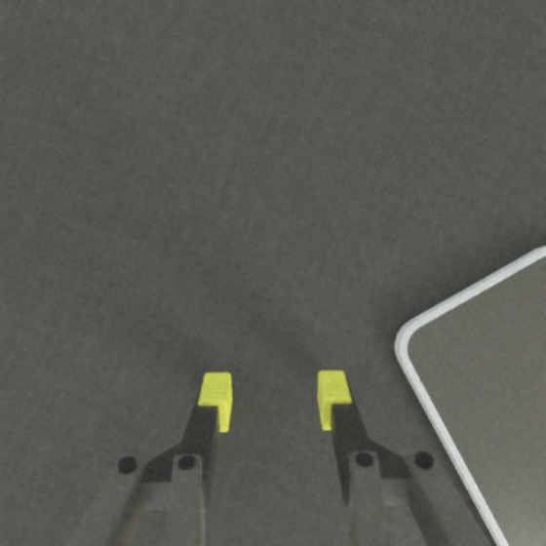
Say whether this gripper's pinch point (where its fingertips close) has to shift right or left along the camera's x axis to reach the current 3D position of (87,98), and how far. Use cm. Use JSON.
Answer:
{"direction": "left", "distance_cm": 6.6}

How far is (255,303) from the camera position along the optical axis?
0.162m

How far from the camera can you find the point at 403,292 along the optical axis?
166 millimetres

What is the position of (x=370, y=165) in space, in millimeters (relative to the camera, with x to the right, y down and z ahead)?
(36, -39, 167)

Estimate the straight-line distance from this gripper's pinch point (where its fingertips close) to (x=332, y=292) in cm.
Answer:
3.9

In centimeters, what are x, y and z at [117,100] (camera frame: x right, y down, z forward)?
(-5.5, -6.1, 16.0)

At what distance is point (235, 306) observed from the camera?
16.1cm

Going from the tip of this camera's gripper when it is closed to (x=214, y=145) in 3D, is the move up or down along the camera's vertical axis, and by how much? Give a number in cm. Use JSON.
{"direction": "up", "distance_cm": 8.4}

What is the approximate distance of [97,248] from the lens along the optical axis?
158mm

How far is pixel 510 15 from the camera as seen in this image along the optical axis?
0.173m

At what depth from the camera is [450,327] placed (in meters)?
0.159

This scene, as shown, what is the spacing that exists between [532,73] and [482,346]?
0.106 m

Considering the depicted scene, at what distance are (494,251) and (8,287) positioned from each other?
0.572 feet

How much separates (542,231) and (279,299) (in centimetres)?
10.3

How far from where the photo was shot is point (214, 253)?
6.34 inches

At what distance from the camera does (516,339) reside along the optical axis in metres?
0.161

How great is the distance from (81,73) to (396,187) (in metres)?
0.119

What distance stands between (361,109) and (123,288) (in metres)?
0.107

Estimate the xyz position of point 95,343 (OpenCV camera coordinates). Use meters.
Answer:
(-0.061, 0.024, 0.157)

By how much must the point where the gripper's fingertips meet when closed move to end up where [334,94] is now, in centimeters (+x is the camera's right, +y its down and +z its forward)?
(2.2, -10.4, 1.1)

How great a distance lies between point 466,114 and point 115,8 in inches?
5.23

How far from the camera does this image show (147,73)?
16.1 centimetres
